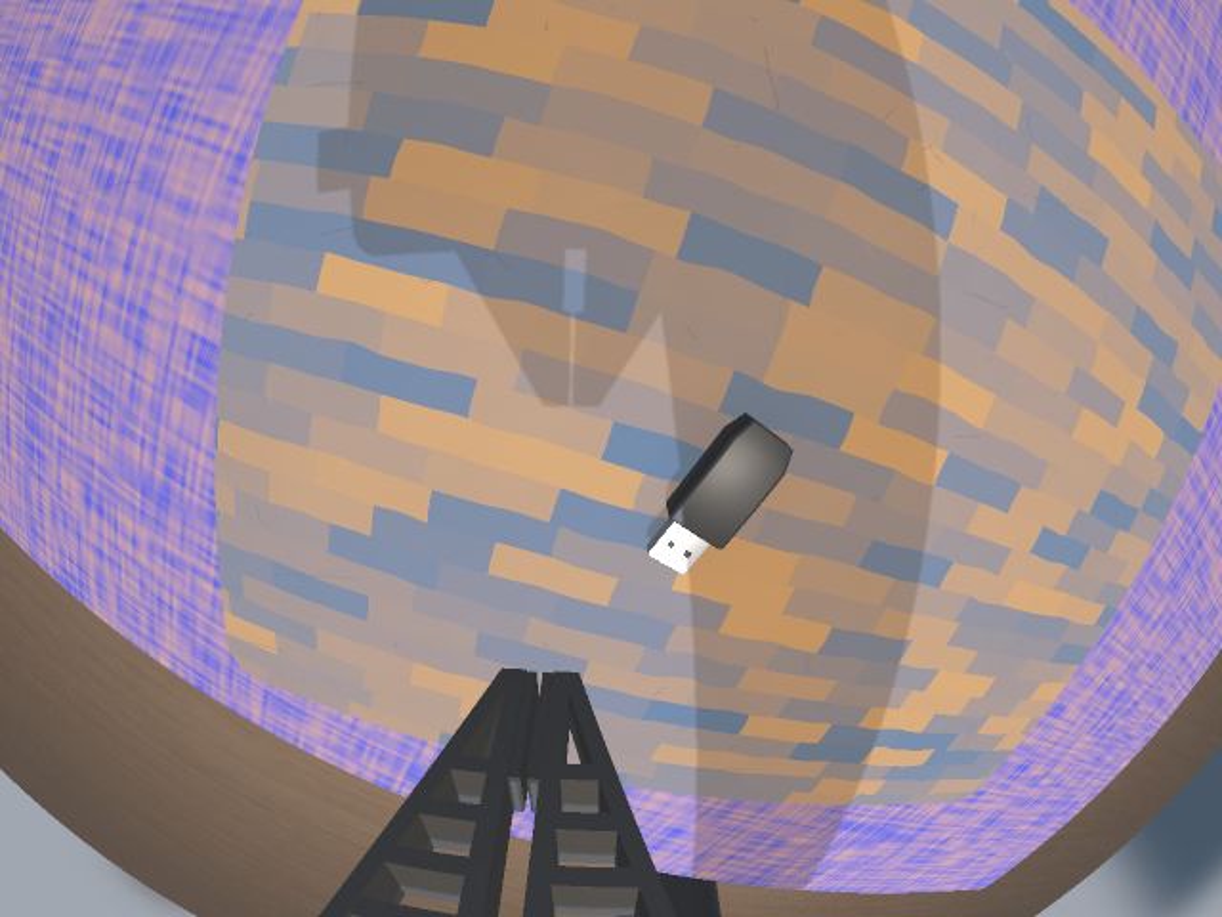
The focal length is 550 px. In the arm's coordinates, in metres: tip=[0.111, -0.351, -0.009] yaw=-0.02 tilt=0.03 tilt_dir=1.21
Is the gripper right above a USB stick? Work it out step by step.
USB stick: at (720, 491)
Spot straight below the gripper: (566, 522)
Offset right in the image ≈ 0.038 m
Offset up in the image ≈ 0.014 m
Image right, in the arm's axes = (cos(yaw), sin(yaw)) = (cos(-0.02), sin(-0.02)) = (1.000, -0.020)
Image up, in the arm's axes = (-sin(yaw), cos(yaw)) = (0.020, 1.000)
Move = offset right * image right + offset up * image up = 0.038 * (1.000, -0.020) + 0.014 * (0.020, 1.000) = (0.038, 0.013) m
Goal = tip + move = (0.111, -0.351) + (0.038, 0.013) = (0.149, -0.338) m
Distance to move = sqrt(0.038^2 + 0.013^2) = 0.040 m
Lined up (within 0.02 m)? 0.040 >= 0.02, so no
